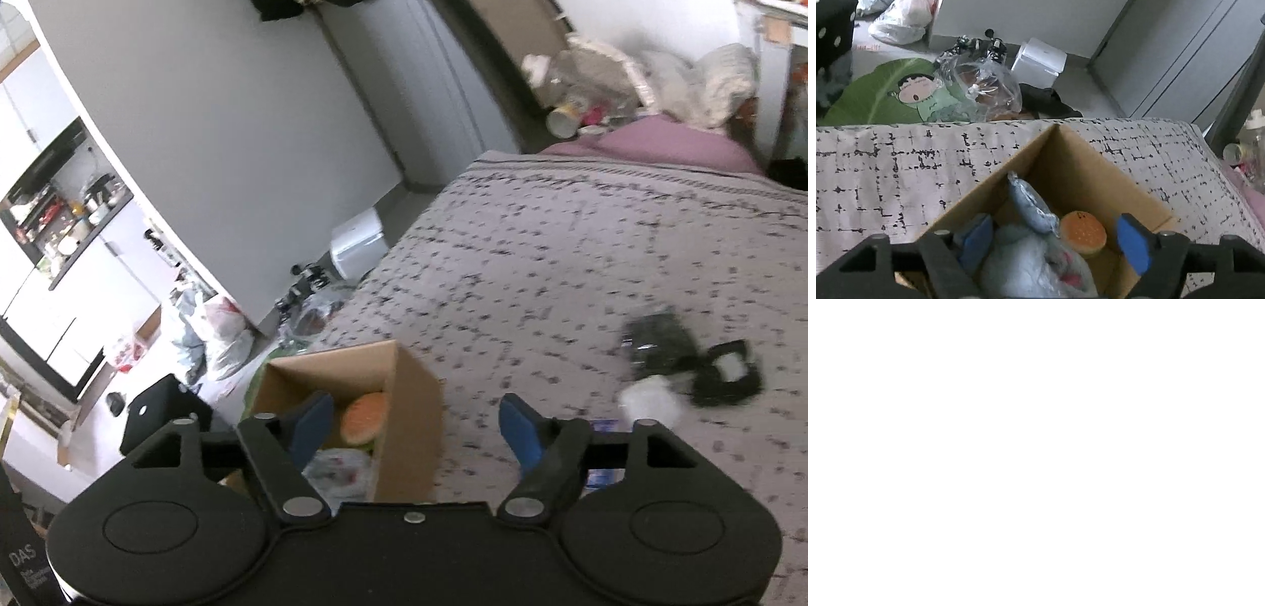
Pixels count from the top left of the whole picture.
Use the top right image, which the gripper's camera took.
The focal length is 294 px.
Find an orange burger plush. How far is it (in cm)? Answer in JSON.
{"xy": [1083, 234], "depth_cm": 27.7}
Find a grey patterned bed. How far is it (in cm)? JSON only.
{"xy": [843, 186], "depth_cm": 22.0}
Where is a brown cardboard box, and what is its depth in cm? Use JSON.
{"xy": [1082, 162], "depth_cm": 28.4}
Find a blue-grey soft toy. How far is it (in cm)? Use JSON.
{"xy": [1029, 205], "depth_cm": 22.1}
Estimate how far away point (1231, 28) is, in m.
0.96
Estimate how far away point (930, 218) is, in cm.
25.5
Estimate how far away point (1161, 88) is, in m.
1.28
